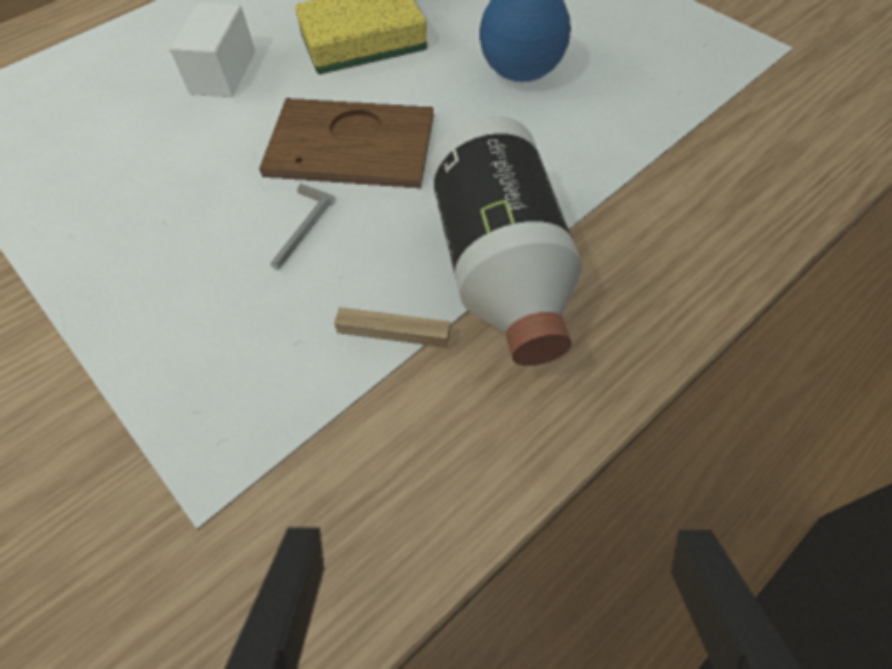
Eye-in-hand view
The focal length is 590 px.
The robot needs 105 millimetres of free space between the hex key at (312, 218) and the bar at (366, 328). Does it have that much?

No.

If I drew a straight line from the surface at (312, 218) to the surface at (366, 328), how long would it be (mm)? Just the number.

92

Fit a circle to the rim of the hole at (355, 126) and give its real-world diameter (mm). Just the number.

36

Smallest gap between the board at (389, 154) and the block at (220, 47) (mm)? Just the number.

44

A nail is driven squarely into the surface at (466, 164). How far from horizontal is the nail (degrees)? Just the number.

59

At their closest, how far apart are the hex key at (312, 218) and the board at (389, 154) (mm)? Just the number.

7

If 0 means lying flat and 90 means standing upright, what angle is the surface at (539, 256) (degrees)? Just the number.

38

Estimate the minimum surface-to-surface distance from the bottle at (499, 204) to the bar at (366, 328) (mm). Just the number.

12

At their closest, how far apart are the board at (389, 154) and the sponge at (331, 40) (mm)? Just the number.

38

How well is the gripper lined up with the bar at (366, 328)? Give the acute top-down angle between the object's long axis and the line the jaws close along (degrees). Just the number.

9

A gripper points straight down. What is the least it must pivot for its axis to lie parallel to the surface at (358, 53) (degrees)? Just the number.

1

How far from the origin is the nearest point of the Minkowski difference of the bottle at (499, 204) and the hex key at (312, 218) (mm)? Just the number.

66

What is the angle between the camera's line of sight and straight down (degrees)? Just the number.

31

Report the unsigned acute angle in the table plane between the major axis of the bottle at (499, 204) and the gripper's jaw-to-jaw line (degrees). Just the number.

79

